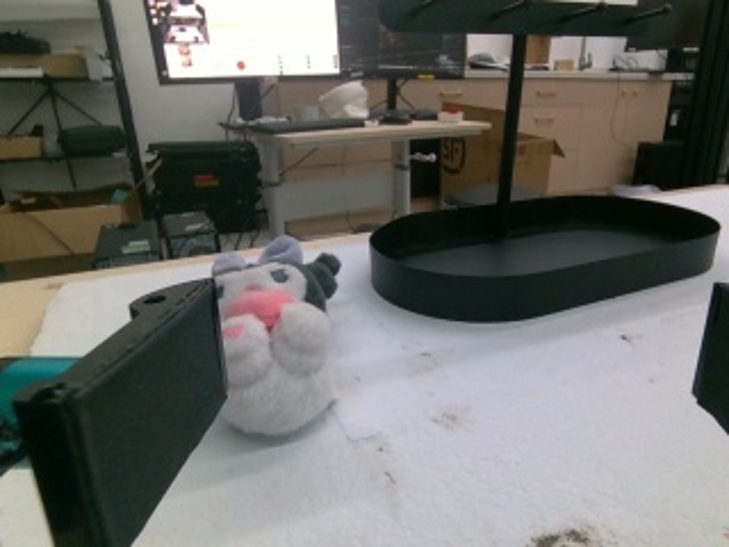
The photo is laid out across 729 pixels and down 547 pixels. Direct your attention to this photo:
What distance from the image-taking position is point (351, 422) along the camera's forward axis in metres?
0.21

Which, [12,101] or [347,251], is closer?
[347,251]

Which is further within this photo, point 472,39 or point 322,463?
point 472,39

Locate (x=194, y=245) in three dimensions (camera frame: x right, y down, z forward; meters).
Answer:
(-0.534, -0.091, 1.620)

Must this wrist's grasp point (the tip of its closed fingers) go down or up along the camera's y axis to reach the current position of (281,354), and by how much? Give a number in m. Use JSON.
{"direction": "down", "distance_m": 0.024}

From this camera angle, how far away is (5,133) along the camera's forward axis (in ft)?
8.92

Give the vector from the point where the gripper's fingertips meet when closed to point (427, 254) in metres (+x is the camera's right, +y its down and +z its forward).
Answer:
(0.032, -0.022, 0.293)

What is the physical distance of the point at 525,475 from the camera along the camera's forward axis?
0.17m

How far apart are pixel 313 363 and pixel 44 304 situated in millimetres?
295

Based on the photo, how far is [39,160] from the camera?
2588 millimetres

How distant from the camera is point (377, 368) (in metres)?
0.25

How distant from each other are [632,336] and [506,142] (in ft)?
0.68

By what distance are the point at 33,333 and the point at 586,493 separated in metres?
0.34

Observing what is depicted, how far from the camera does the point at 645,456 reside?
0.587 ft

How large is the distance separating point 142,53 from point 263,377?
119.49 inches

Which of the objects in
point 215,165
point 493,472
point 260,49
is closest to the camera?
point 493,472

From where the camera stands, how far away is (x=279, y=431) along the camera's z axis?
7.64 inches

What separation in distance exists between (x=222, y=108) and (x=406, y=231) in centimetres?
279.6

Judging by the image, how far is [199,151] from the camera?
8.364ft

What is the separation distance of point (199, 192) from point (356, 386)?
8.448 ft

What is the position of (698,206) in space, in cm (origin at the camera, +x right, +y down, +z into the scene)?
(39.2, -7.9, 54.3)

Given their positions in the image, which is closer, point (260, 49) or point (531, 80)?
point (260, 49)

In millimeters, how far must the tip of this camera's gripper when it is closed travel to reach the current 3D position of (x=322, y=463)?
106

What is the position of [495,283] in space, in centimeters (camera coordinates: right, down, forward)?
(7.6, 0.6, 28.0)

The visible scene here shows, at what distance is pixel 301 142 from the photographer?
4.649ft

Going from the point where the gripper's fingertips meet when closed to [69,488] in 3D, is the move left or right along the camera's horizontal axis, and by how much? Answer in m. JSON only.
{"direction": "left", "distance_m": 0.053}

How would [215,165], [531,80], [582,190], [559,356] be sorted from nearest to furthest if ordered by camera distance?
[559,356], [215,165], [531,80], [582,190]
